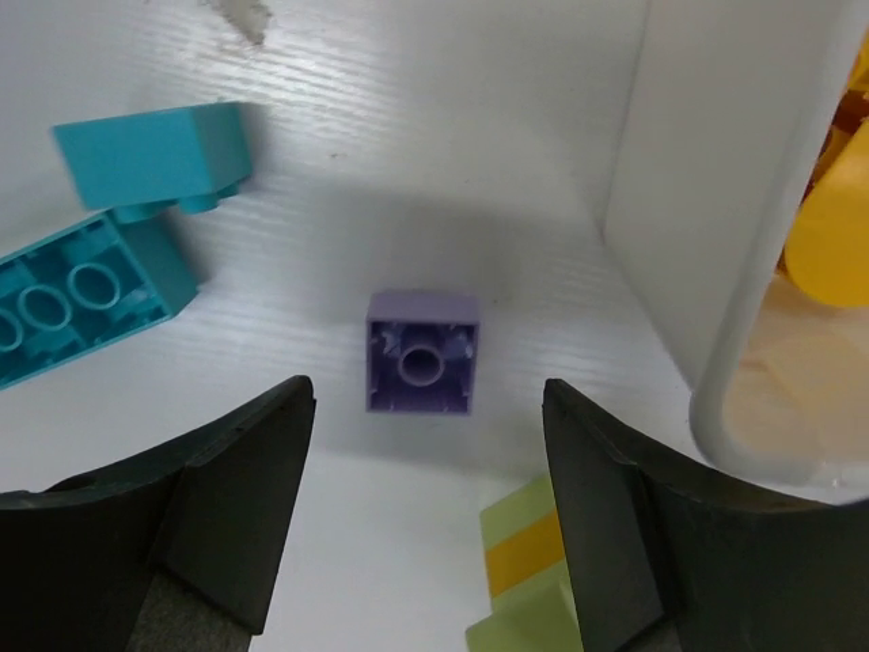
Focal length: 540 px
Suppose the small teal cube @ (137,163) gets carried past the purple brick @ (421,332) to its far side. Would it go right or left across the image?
Right

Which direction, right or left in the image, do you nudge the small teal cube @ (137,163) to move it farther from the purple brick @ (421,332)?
Left

